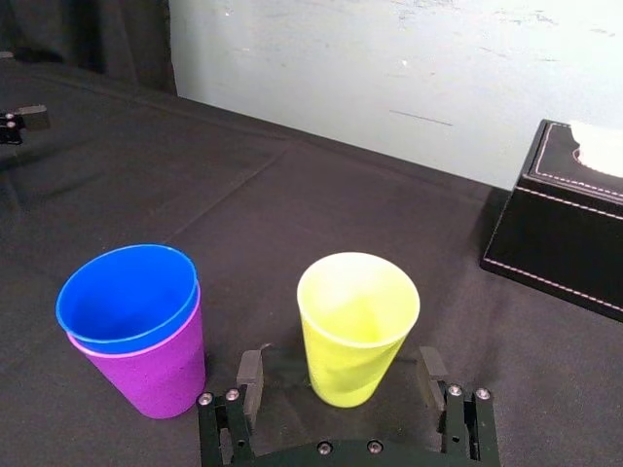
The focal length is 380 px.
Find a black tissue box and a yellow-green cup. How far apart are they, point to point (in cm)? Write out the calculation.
Black tissue box: pixel (557, 238), depth ≈ 28.7 cm
Yellow-green cup: pixel (357, 299), depth ≈ 23.6 cm
Offset across the image ≈ 16.1 cm
Depth offset = 28.7 - 23.6 = 5.1 cm
Distance = sqrt(offset across the image^2 + depth offset^2) = sqrt(16.1^2 + 5.1^2) = 16.9 cm
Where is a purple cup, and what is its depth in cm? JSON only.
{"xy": [161, 378], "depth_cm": 19.1}
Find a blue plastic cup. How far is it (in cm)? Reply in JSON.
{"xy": [132, 296], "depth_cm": 22.0}
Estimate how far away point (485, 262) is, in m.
0.331
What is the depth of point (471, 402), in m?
0.148
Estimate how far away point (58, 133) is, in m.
0.506
